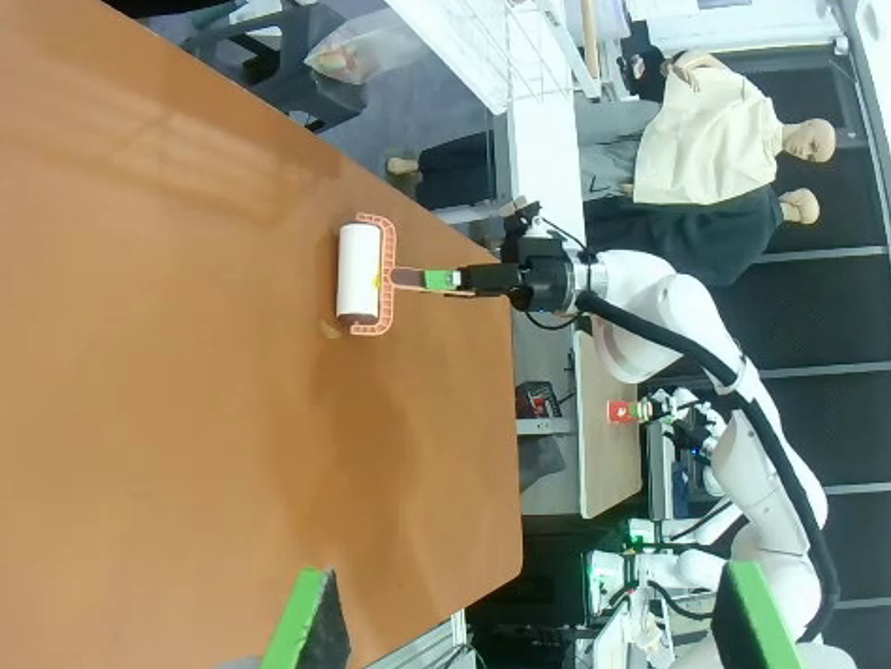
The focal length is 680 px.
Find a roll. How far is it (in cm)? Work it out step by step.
Pixel: (358, 299)
Edge pixels: (359, 224), (359, 324)
Apparent span = 324 - 224 = 100 px
Real span ~ 10.9 cm
Depth = focal length * real span / apparent span = 680 * 10.9 / 100 = 74.1 cm
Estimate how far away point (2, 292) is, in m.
0.322
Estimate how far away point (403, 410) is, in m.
0.843
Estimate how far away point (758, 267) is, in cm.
366.4
